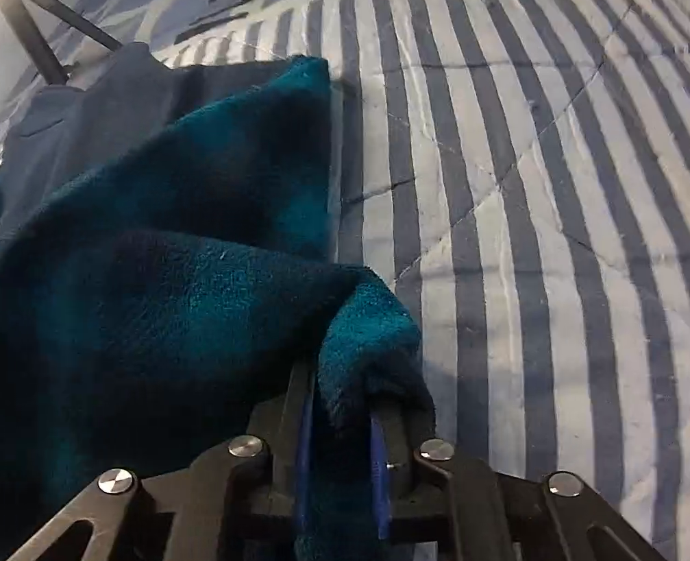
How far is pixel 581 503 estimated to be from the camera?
6.2 cm

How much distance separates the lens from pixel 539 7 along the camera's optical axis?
0.189 metres

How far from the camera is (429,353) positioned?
14.4 centimetres

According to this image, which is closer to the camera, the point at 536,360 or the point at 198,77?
the point at 536,360

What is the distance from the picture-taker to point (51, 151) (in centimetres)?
26.3

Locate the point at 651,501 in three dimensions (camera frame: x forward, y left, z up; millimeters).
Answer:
(98, -100, -74)

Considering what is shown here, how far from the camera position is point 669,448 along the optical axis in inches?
4.00

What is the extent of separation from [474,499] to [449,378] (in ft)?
0.241

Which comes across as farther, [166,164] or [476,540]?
[166,164]

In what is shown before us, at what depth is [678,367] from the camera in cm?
10.9

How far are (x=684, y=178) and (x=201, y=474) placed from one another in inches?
7.54

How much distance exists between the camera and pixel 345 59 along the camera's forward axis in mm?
223

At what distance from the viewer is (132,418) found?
0.125 meters

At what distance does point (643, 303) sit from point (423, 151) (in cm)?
11.0

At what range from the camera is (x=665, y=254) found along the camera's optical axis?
124 mm

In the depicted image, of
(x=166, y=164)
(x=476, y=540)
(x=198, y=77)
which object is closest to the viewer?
(x=476, y=540)

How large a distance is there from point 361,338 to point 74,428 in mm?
122

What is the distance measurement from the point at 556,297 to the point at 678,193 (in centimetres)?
7.2

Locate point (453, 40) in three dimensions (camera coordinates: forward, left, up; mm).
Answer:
(200, -60, 130)

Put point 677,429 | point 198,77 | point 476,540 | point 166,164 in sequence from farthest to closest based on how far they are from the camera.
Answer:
point 198,77
point 166,164
point 677,429
point 476,540

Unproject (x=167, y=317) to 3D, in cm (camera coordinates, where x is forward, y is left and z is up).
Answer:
(12.0, 5.3, -1.2)

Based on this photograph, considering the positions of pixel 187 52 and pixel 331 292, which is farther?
pixel 187 52

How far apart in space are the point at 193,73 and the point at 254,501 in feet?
0.826
